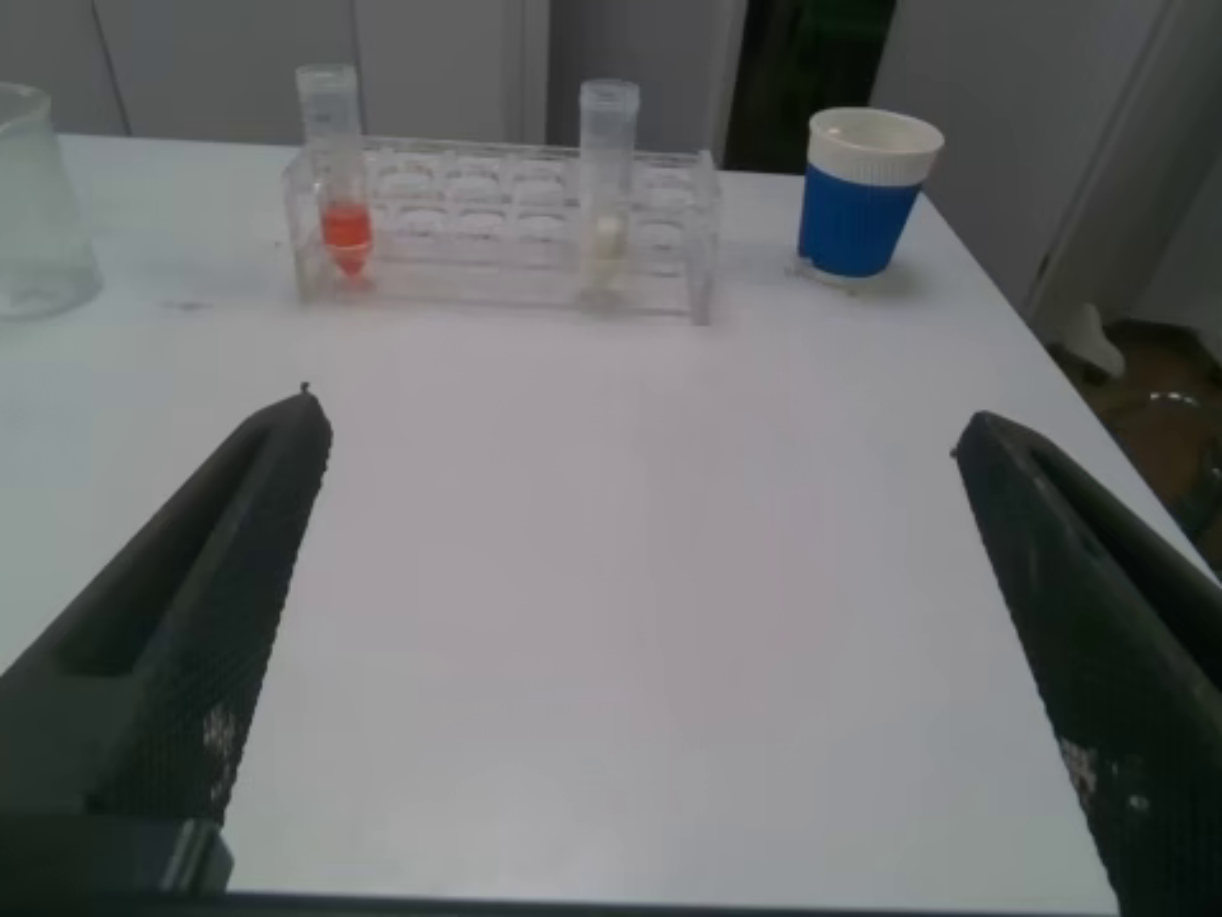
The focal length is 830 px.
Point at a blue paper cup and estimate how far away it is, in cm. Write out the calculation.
Location: (871, 149)
Edge pixels: (861, 276), (879, 109)
Apparent span = sqrt((879 - 861)^2 + (276 - 109)^2) = 168 px
True span ≈ 10.4 cm
Depth = focal length * true span / apparent span = 830 * 10.4 / 168 = 51.4 cm
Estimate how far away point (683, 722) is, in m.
0.281
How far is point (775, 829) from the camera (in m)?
0.254
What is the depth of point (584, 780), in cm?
26.3
